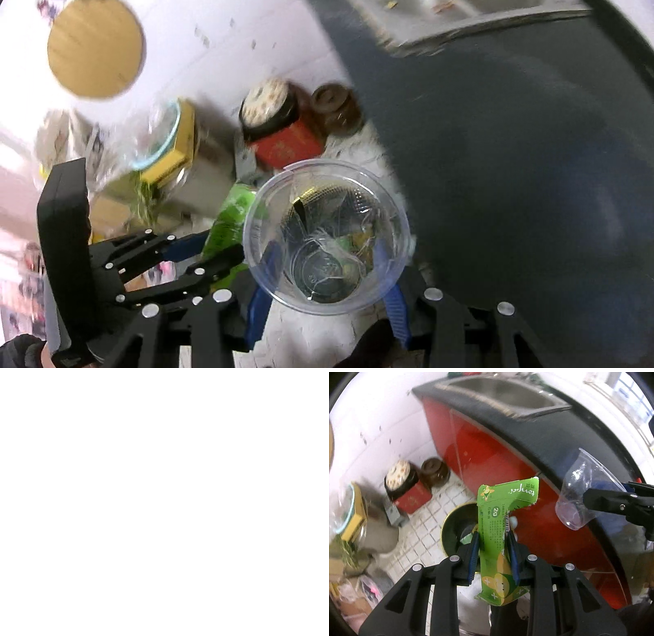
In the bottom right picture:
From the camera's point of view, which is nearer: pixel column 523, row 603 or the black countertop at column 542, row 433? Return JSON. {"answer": "black countertop at column 542, row 433"}
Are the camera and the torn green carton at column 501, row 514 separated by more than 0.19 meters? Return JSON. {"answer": false}
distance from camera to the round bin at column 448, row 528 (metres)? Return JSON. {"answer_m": 0.435}
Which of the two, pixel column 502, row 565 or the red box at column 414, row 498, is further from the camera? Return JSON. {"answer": "red box at column 414, row 498"}
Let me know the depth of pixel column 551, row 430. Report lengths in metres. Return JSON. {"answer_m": 0.227}
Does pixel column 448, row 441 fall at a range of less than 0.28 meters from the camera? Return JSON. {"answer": false}
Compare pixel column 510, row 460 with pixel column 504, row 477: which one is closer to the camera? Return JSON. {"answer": "pixel column 510, row 460"}
